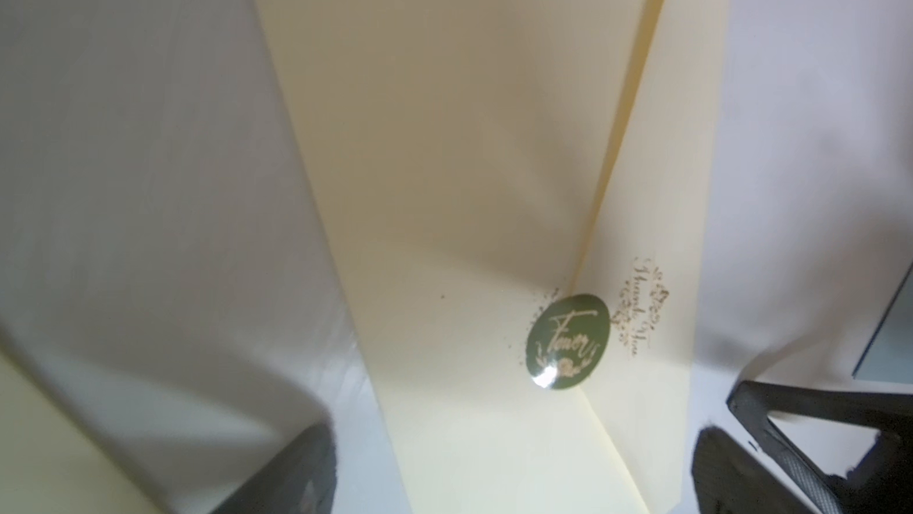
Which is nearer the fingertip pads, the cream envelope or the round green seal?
the round green seal

